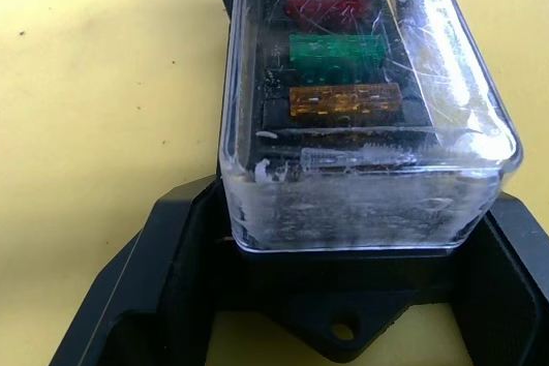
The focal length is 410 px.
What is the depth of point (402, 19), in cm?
7.8
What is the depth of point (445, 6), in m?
0.079
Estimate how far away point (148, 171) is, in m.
0.106
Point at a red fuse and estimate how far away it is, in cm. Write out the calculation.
Pixel: (316, 8)
Edge pixels: (285, 6), (362, 13)
Apparent size = sqrt((362 - 285)^2 + (13 - 6)^2) = 77 px
Physical size ≈ 1.5 cm
Distance = focal length * physical size / apparent size = 410 * 1.5 / 77 = 8.0 cm
